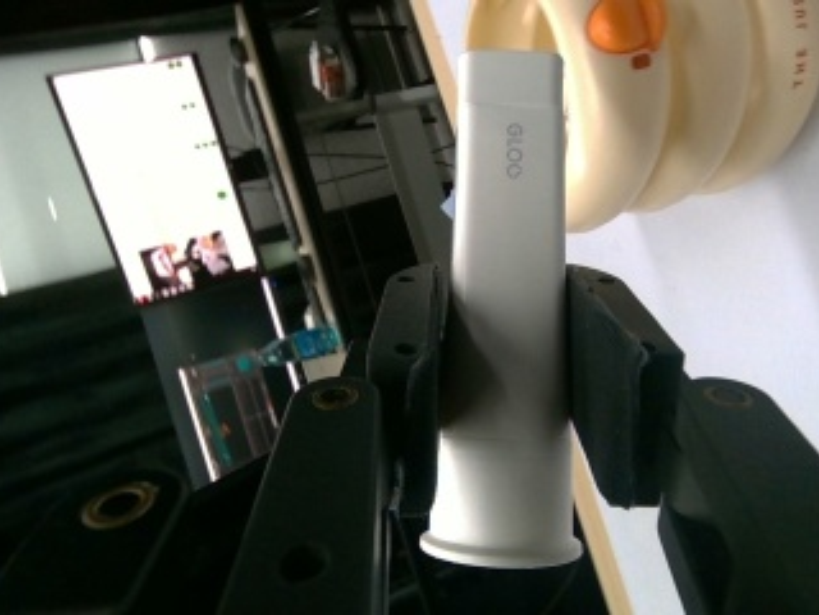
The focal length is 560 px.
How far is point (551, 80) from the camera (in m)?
0.091
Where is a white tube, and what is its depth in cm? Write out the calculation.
Position in the image: (505, 319)
Edges: (500, 52), (500, 567)
Span in pixels = 567 − 52 = 515 px
Actual span ≈ 8.3 cm
Distance from the camera = focal length × actual span ÷ span in pixels = 560 × 8.3 ÷ 515 = 9.0 cm
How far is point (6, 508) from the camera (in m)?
1.739
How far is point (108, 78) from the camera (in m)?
1.334
